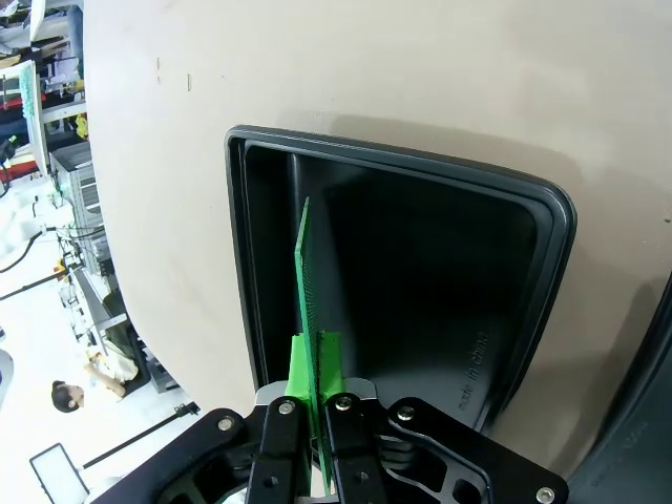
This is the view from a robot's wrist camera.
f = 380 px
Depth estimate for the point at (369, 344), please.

about 18.1 centimeters

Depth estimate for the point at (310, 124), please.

about 16.2 centimeters

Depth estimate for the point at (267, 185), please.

about 16.8 centimeters

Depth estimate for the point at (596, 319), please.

about 10.3 centimeters

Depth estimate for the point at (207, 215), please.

about 25.7 centimeters

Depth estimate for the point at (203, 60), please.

about 20.3 centimeters

